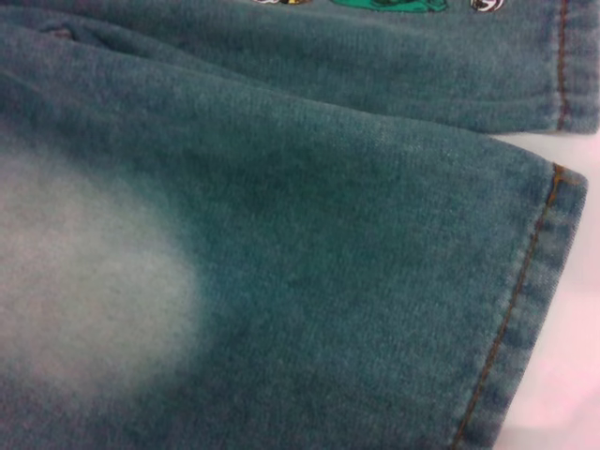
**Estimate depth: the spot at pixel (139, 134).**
Around 0.247 m.

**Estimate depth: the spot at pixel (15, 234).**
Around 0.247 m.

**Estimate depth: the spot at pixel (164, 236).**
Around 0.240 m.

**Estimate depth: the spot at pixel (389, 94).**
Around 0.247 m.

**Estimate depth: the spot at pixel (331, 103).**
Around 0.251 m.

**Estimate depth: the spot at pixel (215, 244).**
Around 0.237 m.

